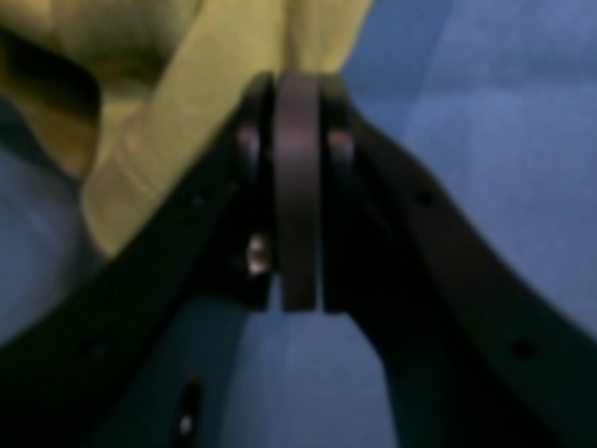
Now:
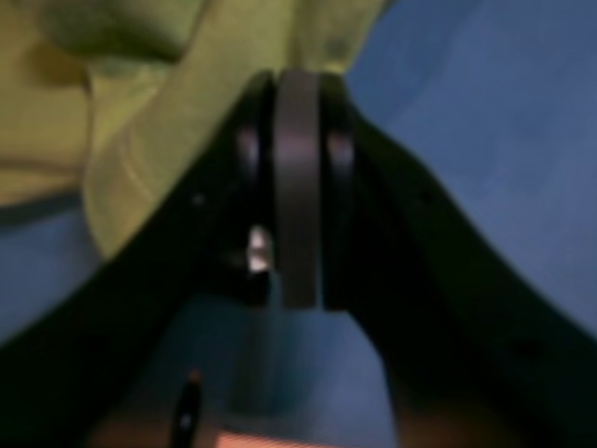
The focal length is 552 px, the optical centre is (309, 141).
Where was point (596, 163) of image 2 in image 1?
hidden
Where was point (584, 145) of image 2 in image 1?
hidden
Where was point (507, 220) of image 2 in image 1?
hidden
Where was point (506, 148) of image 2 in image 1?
hidden
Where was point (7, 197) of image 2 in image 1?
out of view
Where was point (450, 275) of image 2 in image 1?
on the gripper
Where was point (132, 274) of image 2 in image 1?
on the gripper
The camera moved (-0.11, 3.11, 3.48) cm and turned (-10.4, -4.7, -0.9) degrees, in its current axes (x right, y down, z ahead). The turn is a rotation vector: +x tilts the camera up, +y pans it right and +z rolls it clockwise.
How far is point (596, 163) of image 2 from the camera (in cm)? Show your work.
In image 1: hidden, so can't triangulate
Estimated depth ≈ 13.0 cm
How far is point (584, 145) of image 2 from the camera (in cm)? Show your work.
In image 1: hidden, so can't triangulate
Estimated depth ≈ 13.0 cm
